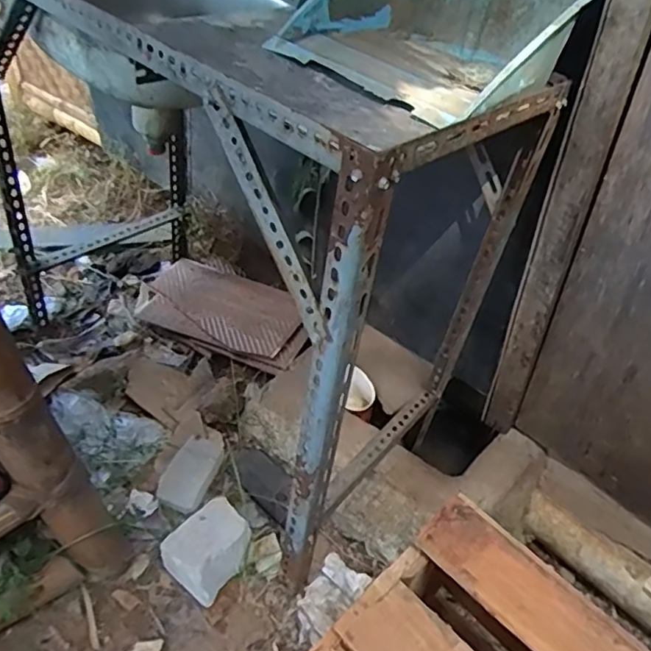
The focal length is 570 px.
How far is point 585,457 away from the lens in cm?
99.5

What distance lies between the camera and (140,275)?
1541 mm

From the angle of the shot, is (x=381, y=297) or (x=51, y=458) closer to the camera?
(x=51, y=458)

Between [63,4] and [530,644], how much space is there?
2.957 feet

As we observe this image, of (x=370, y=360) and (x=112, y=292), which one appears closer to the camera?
(x=370, y=360)

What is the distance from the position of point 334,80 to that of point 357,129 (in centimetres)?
13.5

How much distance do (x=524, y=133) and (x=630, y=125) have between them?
5.63 inches

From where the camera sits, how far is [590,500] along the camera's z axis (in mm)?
1015

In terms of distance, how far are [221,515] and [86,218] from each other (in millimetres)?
1063

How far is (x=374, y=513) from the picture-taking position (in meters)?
1.038

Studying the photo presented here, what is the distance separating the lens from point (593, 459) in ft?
3.229

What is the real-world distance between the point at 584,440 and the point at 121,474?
32.38 inches

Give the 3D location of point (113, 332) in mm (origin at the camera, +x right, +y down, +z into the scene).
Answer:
(-495, 11, 1391)

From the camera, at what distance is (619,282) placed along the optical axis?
79.0cm

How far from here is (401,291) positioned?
1.167 meters

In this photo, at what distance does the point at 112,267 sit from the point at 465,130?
1246mm

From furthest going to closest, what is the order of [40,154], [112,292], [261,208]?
1. [40,154]
2. [112,292]
3. [261,208]

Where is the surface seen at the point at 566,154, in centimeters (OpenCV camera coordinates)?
(32.1, -22.8, 72.9)

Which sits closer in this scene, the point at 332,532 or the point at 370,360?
the point at 332,532

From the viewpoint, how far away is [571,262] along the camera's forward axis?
0.831m

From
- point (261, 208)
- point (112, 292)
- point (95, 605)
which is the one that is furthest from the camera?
point (112, 292)

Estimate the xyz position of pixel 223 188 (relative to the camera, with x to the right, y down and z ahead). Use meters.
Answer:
(-0.252, -0.343, 1.426)

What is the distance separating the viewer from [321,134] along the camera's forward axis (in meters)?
0.492
